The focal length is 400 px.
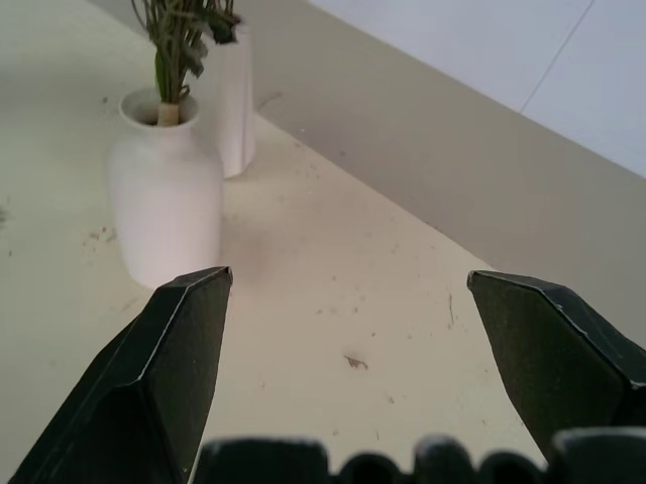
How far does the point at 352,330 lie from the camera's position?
0.344 metres

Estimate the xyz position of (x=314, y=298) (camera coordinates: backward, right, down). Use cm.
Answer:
(-35.6, -0.3, 5.1)

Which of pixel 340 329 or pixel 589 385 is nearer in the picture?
pixel 589 385

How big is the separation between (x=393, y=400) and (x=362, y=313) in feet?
0.262

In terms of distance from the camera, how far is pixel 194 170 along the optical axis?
0.816ft

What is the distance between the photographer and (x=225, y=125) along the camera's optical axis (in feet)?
1.200

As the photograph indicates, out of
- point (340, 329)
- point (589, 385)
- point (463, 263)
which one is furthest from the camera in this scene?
point (463, 263)

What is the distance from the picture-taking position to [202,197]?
26.1 centimetres

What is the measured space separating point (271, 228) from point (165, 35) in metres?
0.209

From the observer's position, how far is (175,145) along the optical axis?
23.8 cm

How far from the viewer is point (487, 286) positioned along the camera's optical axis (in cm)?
9.7

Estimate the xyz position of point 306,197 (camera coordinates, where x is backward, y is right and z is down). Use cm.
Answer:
(-43.8, -1.3, -4.9)

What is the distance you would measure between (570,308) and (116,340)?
78 mm

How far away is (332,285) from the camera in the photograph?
371 millimetres

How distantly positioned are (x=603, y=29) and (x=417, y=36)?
27.8 cm

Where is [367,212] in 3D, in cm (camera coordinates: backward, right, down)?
(-45.1, 5.6, -3.4)

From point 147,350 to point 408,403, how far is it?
0.948ft

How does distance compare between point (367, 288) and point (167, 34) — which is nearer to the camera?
point (167, 34)

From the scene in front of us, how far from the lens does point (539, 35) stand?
1.985 ft

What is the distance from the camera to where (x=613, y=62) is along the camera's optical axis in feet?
1.868

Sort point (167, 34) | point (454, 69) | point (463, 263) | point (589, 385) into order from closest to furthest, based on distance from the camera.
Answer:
1. point (589, 385)
2. point (167, 34)
3. point (463, 263)
4. point (454, 69)

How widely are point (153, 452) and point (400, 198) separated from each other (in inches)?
17.63

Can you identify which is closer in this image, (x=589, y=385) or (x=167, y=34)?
(x=589, y=385)
